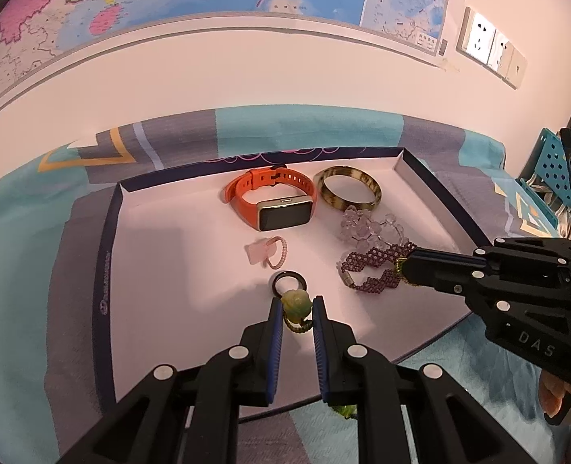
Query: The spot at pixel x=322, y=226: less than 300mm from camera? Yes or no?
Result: yes
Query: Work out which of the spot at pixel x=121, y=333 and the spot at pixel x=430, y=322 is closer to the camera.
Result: the spot at pixel x=121, y=333
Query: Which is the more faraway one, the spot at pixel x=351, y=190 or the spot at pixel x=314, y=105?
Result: the spot at pixel x=314, y=105
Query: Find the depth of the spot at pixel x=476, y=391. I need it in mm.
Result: 110mm
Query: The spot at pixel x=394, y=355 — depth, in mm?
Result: 132mm
